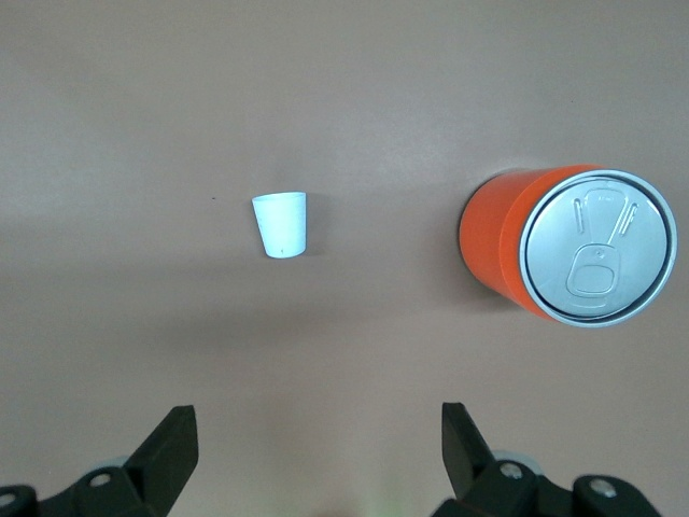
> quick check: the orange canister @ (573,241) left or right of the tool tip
right
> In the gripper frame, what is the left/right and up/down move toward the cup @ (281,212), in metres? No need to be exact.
left 0.07 m, then up 0.08 m
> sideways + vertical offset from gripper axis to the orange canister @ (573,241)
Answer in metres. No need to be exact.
right 0.25 m, then up 0.05 m
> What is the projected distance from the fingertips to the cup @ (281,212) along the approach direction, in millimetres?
409 mm
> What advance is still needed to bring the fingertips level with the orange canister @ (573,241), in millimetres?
267 mm
